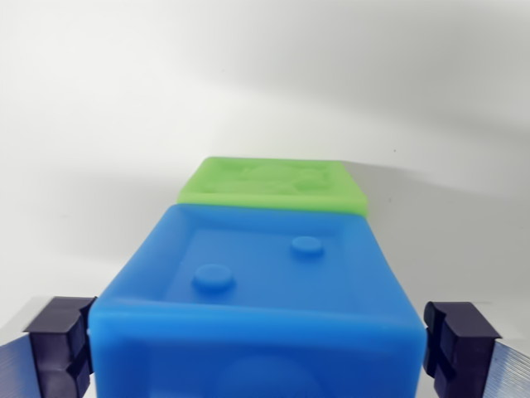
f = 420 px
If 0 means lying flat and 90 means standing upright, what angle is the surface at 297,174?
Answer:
88°.
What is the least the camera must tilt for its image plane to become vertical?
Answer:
73°.
